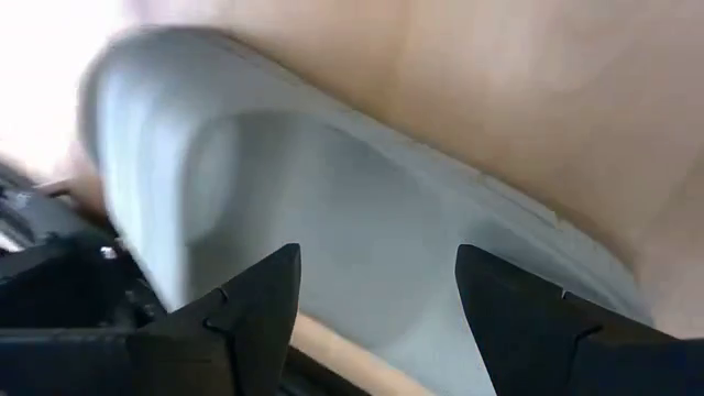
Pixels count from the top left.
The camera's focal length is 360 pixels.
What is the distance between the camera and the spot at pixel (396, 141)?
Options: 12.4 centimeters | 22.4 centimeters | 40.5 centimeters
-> 12.4 centimeters
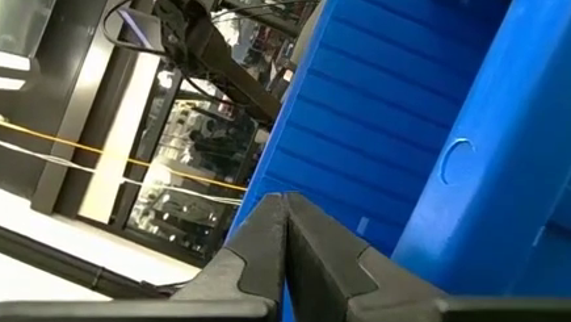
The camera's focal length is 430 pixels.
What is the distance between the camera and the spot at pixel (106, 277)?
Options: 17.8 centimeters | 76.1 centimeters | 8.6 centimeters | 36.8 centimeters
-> 76.1 centimeters
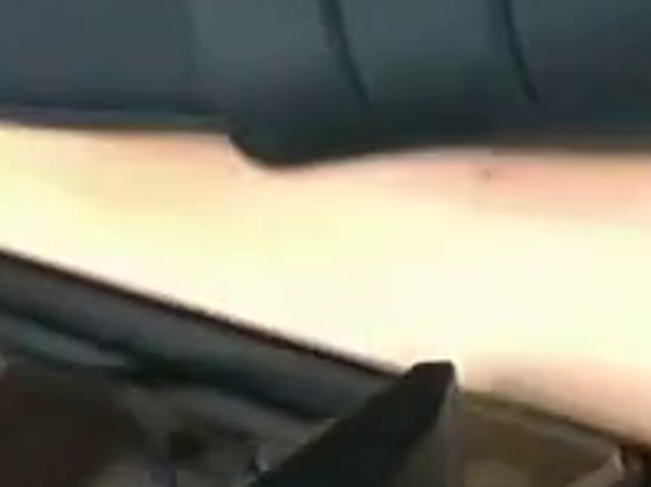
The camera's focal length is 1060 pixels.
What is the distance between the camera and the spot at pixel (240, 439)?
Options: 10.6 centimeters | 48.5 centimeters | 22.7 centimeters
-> 22.7 centimeters
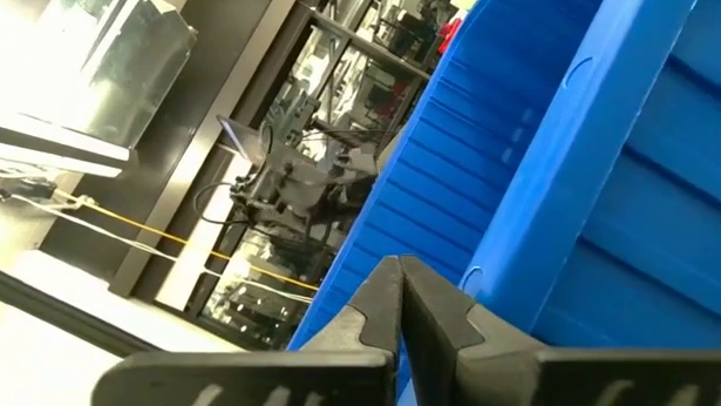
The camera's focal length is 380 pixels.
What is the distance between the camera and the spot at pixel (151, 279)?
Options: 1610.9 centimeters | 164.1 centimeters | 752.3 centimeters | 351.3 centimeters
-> 351.3 centimeters
